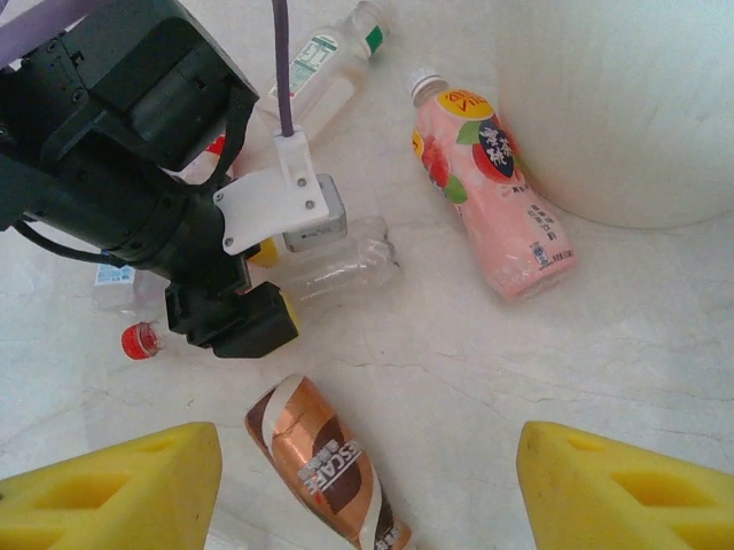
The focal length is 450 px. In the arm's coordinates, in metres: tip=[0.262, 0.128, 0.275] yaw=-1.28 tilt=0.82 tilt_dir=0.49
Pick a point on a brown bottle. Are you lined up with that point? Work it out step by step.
Brown bottle: at (327, 471)
Spot straight below the gripper: (442, 440)
Error right in the picture: about -0.072 m
Error up in the picture: about -0.019 m
Picture right, in the arm's axes = (cos(yaw), sin(yaw)) = (cos(-1.28), sin(-1.28)) = (0.287, -0.958)
Picture up, in the arm's axes = (-sin(yaw), cos(yaw)) = (0.958, 0.287)
Move = error right * picture right + error up * picture up = -0.072 * (0.287, -0.958) + (-0.019) * (0.958, 0.287) = (-0.039, 0.064) m
Goal = tip + move = (0.262, 0.128) + (-0.039, 0.064) = (0.223, 0.192) m
Length of the move = sqrt((-0.039)^2 + 0.064^2) = 0.075 m
Lined up (within 0.02 m)? 0.075 >= 0.02, so no
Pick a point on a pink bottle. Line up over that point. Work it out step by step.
Pink bottle: at (486, 183)
Spot straight below the gripper: (442, 440)
Error right in the picture: about 0.046 m
Error up in the picture: about 0.174 m
Picture right, in the arm's axes = (cos(yaw), sin(yaw)) = (cos(-1.28), sin(-1.28)) = (0.287, -0.958)
Picture up, in the arm's axes = (-sin(yaw), cos(yaw)) = (0.958, 0.287)
Move = error right * picture right + error up * picture up = 0.046 * (0.287, -0.958) + 0.174 * (0.958, 0.287) = (0.180, 0.006) m
Goal = tip + move = (0.262, 0.128) + (0.180, 0.006) = (0.442, 0.134) m
Length of the move = sqrt(0.180^2 + 0.006^2) = 0.180 m
Lined up to begin with (within 0.02 m)? 0.180 >= 0.02, so no
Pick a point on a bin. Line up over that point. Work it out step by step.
Bin: at (642, 102)
Spot straight below the gripper: (442, 440)
Error right in the picture: about 0.114 m
Error up in the picture: about 0.152 m
Picture right, in the arm's axes = (cos(yaw), sin(yaw)) = (cos(-1.28), sin(-1.28)) = (0.287, -0.958)
Picture up, in the arm's axes = (-sin(yaw), cos(yaw)) = (0.958, 0.287)
Move = error right * picture right + error up * picture up = 0.114 * (0.287, -0.958) + 0.152 * (0.958, 0.287) = (0.178, -0.066) m
Goal = tip + move = (0.262, 0.128) + (0.178, -0.066) = (0.440, 0.062) m
Length of the move = sqrt(0.178^2 + (-0.066)^2) = 0.190 m
Lined up to begin with (within 0.02 m)? 0.190 >= 0.02, so no
